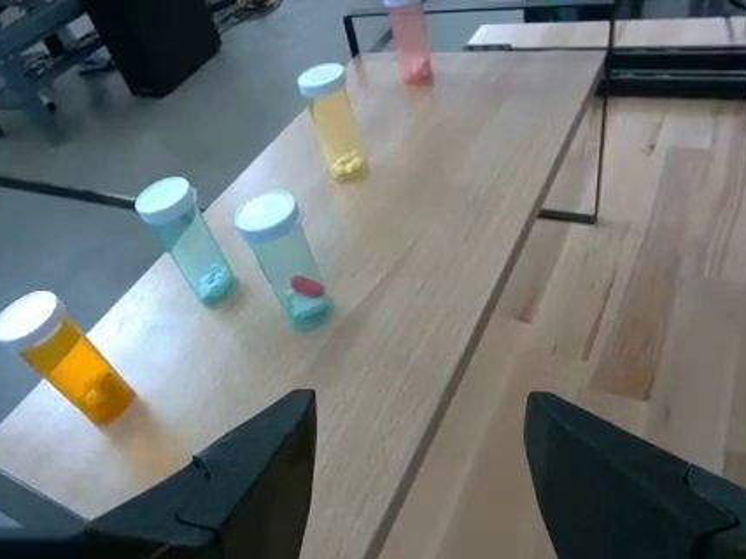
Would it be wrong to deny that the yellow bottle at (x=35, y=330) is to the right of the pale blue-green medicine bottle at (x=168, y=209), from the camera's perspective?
no
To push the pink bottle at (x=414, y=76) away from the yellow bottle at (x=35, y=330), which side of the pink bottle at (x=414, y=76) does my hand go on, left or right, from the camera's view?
left
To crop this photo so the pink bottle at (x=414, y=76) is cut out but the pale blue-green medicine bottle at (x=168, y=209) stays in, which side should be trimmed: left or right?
right
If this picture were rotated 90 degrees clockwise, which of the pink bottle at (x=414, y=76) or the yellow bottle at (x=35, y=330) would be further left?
the yellow bottle
